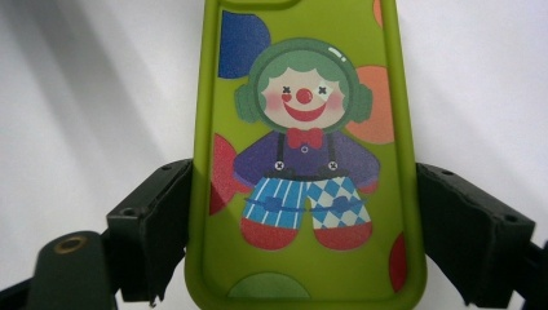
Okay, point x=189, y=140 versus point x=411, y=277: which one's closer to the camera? point x=411, y=277
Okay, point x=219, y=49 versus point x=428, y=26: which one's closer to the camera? point x=219, y=49
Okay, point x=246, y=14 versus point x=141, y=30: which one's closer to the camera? point x=246, y=14
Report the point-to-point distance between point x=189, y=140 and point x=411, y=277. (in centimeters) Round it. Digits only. 11
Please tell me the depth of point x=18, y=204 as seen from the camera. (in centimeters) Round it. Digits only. 13
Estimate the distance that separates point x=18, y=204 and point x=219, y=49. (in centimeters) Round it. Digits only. 12
